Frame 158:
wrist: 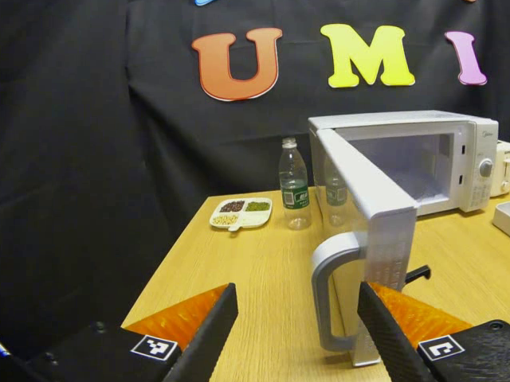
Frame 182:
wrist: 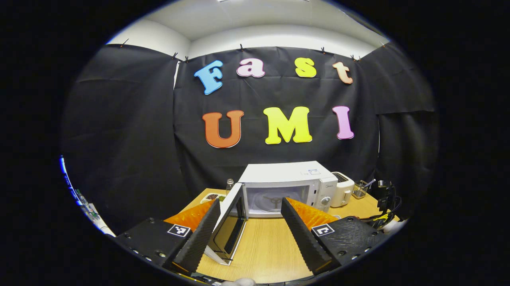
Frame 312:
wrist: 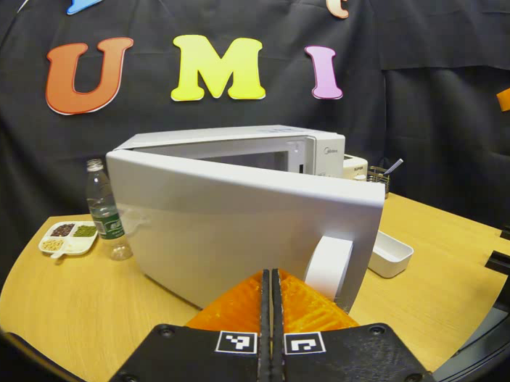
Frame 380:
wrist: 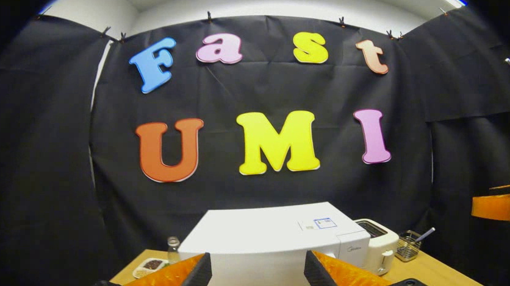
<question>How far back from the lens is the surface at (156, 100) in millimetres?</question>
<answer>786 millimetres</answer>
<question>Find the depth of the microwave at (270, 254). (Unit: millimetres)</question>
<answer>296 millimetres</answer>
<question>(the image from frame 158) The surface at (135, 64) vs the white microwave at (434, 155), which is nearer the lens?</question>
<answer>the white microwave at (434, 155)</answer>
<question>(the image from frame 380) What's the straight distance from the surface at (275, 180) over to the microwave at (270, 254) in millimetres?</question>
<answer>477 millimetres</answer>
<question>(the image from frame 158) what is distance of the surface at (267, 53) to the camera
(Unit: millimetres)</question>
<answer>742 millimetres</answer>
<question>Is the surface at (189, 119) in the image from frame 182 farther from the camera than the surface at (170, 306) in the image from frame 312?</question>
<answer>yes</answer>
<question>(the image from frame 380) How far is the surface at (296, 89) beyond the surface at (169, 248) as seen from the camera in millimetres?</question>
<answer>455 millimetres</answer>
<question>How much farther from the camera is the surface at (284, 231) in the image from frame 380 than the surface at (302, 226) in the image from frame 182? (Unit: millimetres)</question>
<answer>287 millimetres</answer>
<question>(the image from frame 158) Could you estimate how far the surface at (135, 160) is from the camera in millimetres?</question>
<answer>787 millimetres</answer>
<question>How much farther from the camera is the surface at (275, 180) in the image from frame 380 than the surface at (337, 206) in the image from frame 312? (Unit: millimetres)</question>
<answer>634 millimetres</answer>
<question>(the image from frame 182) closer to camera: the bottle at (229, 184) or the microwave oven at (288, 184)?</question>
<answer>the microwave oven</answer>
